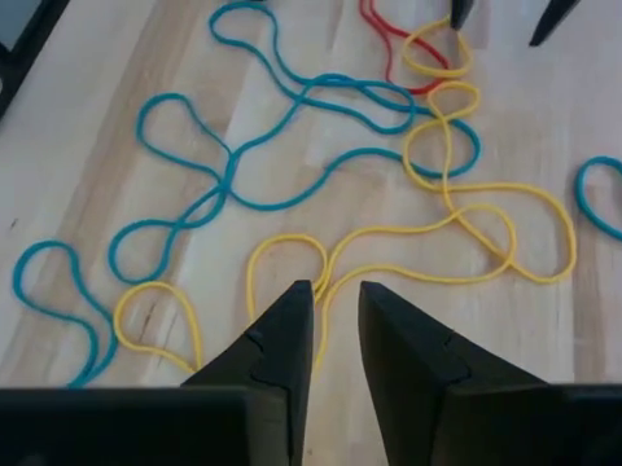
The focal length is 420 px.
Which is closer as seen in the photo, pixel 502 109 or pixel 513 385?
pixel 513 385

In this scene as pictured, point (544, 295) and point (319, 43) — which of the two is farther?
point (319, 43)

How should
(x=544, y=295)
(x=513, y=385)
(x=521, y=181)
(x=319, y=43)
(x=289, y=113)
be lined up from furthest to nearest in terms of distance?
(x=319, y=43) > (x=289, y=113) > (x=521, y=181) > (x=544, y=295) > (x=513, y=385)

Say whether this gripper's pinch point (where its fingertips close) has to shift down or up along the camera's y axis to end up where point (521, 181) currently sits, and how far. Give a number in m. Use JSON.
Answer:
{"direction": "up", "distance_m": 0.043}

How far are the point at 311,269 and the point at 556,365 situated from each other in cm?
11.0

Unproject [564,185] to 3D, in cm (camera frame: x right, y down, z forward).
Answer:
(12.2, -2.3, 20.5)

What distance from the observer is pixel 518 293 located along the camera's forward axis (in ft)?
0.61

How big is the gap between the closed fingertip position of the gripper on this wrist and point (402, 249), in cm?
9.6

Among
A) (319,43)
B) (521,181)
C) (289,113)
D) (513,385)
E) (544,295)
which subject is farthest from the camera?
(319,43)

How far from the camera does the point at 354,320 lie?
188 mm

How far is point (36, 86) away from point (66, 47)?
33 millimetres

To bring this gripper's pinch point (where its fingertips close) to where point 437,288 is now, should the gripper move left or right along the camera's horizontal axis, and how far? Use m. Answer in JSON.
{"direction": "right", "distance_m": 0.048}

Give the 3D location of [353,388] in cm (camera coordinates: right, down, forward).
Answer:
(1.7, 6.5, 17.7)

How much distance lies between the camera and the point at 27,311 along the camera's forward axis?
19.9 centimetres

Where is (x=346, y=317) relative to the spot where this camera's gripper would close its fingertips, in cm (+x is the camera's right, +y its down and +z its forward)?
(0.7, 2.0, 7.9)

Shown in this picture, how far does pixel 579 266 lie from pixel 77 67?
299 millimetres

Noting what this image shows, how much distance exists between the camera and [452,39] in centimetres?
24.4

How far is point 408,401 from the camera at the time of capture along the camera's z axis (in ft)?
0.24

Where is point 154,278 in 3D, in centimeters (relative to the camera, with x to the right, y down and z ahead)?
(-7.5, 2.2, 20.1)

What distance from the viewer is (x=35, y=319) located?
0.648 feet

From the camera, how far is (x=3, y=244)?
0.21m

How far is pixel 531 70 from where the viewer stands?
0.23 m

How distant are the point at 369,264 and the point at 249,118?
0.347 feet

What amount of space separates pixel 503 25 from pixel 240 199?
18.4cm

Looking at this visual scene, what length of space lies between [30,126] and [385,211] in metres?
0.21

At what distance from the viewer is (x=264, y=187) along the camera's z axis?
21.6 centimetres
